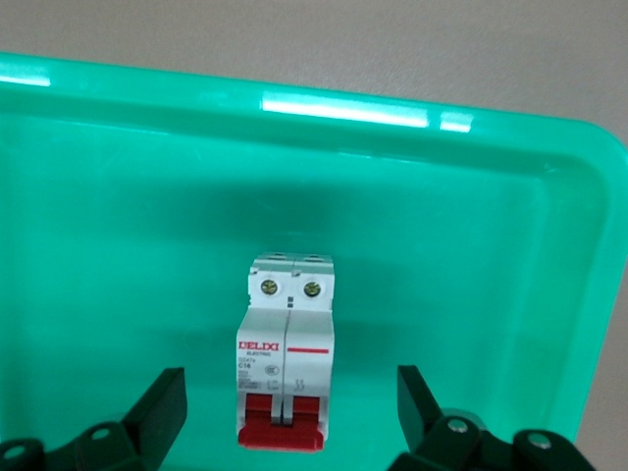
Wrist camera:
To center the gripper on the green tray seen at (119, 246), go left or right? left
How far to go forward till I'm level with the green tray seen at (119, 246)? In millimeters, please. 42 mm more.
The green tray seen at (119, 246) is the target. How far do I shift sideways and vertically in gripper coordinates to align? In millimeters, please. Shift 93 mm to the left and 50 mm up.
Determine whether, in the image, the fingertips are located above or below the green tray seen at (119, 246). The fingertips appear below the green tray seen at (119, 246) in the image.
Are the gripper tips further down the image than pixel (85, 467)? No.
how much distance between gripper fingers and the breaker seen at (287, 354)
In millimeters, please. 25 mm in a straight line.
